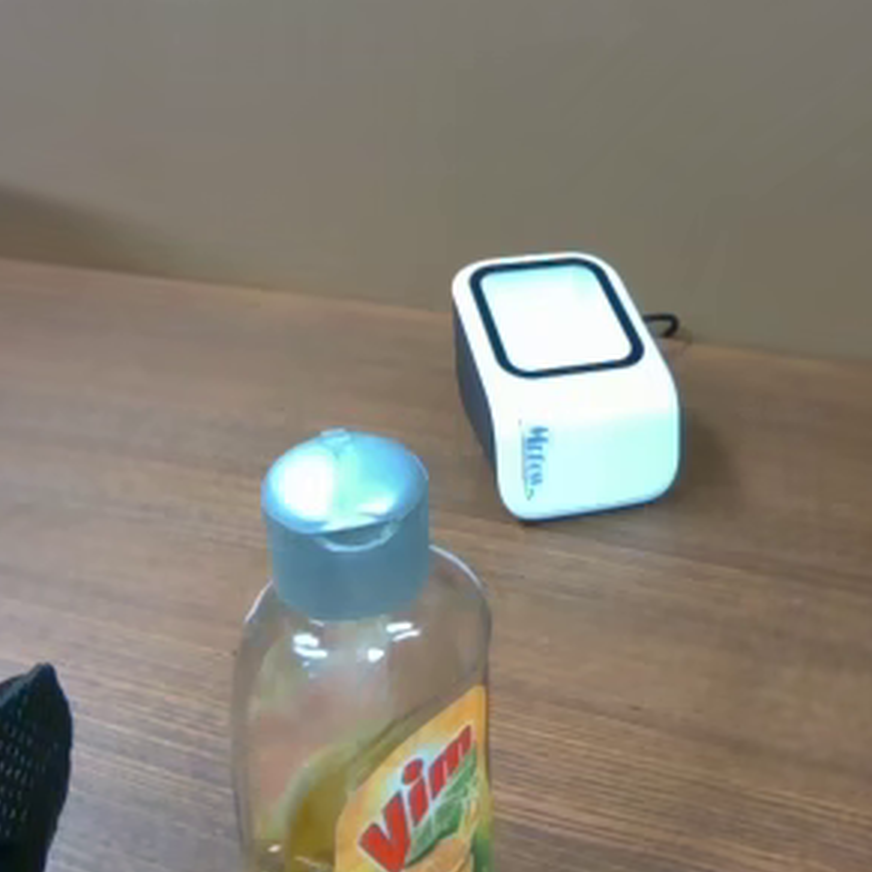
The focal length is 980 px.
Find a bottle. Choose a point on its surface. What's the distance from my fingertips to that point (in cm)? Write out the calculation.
Where the fingertips would meet: at (536, 727), depth ≈ 9.5 cm
Bottle: at (358, 717), depth ≈ 18.6 cm
Forward = object depth - fingertip depth = 18.6 - 9.5 = 9.1 cm
Right of the fingertips ≈ -3.4 cm
Down from the fingertips ≈ 3.2 cm
Distance = √(forward² + right² + down²) = √(9.1² + (-3.4)² + 3.2²) = 10.2 cm
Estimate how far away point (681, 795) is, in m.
0.315
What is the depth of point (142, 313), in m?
0.676
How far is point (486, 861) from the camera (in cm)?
23.7
